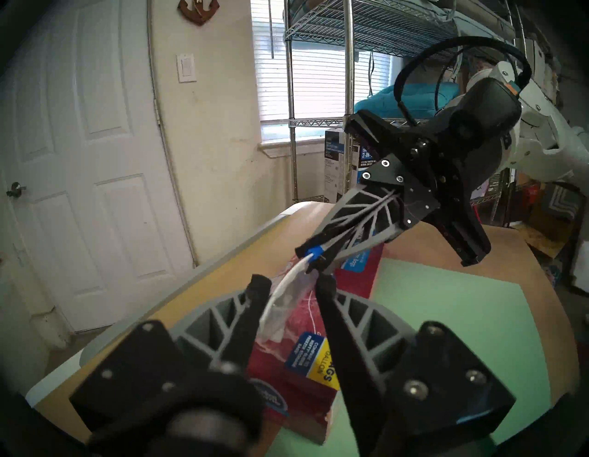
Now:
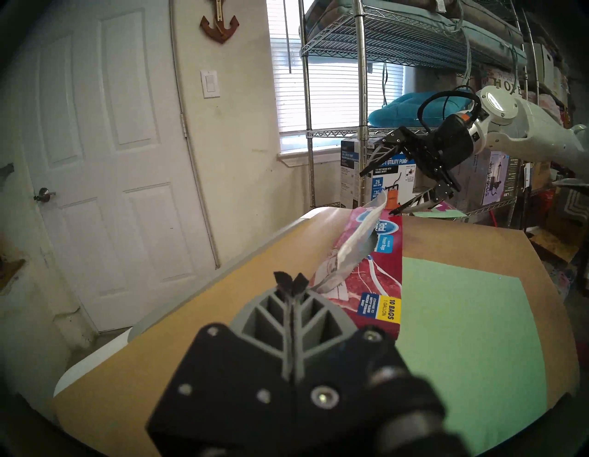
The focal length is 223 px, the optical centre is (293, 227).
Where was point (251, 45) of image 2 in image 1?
[232, 29]
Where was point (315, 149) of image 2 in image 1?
[298, 140]
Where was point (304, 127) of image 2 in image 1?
[286, 116]
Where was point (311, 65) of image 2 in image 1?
[295, 50]
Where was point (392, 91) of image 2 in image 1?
[378, 81]
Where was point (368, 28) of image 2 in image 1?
[357, 13]
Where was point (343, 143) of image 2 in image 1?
[328, 133]
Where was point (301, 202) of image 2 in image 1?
[283, 195]
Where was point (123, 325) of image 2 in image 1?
[99, 325]
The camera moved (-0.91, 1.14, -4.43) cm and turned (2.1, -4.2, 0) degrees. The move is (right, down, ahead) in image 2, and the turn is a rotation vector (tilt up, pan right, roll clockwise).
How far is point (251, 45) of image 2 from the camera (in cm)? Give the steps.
In image 1: (232, 29)
Lens distortion: too large to triangulate
Estimated depth ≈ 87.6 cm
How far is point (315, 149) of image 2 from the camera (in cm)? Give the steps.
In image 1: (298, 140)
Lens distortion: small
Without the rotation = (298, 140) rotated by (-2.1, 4.2, 0) degrees = (314, 149)
Parallax in x = 314 - 315 = -1 px, too small to triangulate
Estimated depth ≈ 111.7 cm
